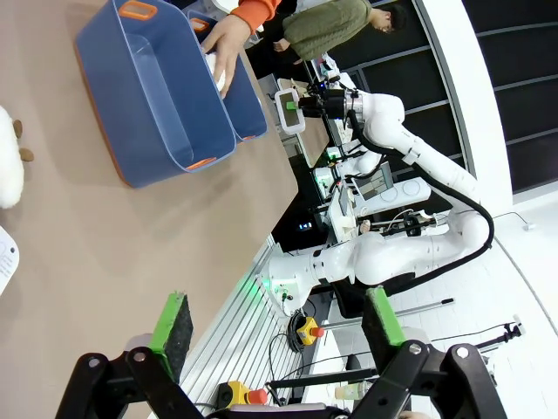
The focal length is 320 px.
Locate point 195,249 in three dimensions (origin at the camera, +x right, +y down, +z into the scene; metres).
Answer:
(-0.134, 0.056, 0.499)

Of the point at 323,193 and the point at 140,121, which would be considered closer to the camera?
the point at 140,121

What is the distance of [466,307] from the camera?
256.7 cm

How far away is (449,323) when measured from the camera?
8.264 feet

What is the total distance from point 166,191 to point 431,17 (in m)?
3.564

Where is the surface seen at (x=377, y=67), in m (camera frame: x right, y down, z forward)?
(1.136, -1.691, 3.269)

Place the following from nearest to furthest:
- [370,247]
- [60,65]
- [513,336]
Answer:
1. [60,65]
2. [513,336]
3. [370,247]

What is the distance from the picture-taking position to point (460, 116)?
3079mm

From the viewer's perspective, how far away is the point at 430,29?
2772 millimetres

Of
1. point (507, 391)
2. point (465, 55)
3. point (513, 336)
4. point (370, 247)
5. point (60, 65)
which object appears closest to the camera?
point (60, 65)

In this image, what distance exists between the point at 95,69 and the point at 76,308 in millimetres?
291

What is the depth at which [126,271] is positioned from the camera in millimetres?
356

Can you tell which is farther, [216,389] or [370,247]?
[370,247]

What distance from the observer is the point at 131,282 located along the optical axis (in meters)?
0.357

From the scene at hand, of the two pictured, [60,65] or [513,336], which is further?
[513,336]

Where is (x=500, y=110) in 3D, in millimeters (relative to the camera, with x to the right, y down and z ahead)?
(2576, -1208, 2909)

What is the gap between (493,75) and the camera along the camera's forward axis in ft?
9.070

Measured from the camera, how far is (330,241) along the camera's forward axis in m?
2.072

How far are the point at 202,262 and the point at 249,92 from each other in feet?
1.307

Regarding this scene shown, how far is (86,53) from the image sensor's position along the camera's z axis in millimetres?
326

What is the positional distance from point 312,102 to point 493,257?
3.109m

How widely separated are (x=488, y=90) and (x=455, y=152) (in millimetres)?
877

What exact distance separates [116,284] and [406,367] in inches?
13.47
